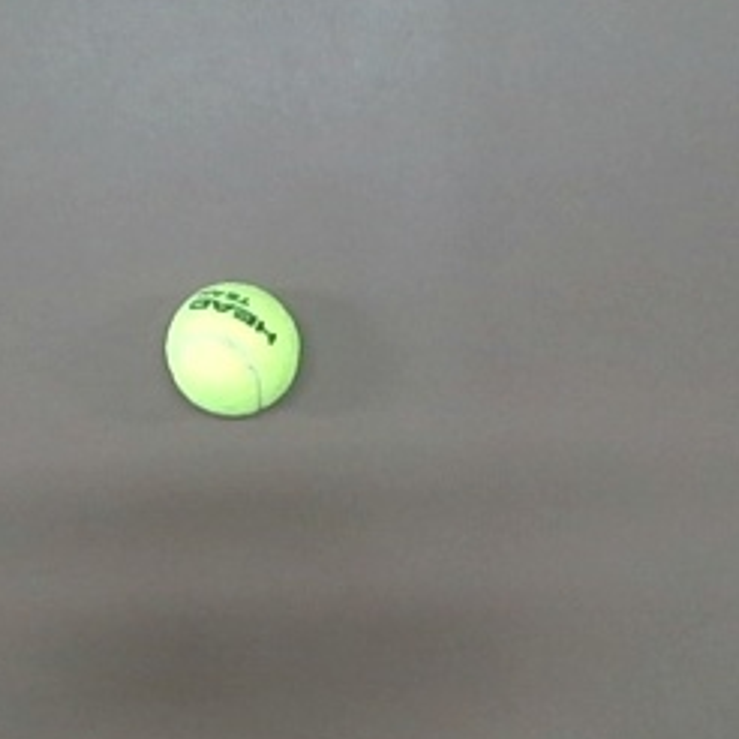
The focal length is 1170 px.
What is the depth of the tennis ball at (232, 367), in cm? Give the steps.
True size ≈ 6.5 cm
Edge pixels: (232, 283), (232, 416)
Size in the image = 416 - 283 = 133 px
Distance = focal length × true size / size in the image = 1170 × 6.5 / 133 = 57.2 cm
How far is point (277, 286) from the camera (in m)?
0.609
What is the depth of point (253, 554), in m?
0.635
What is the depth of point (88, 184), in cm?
60.0
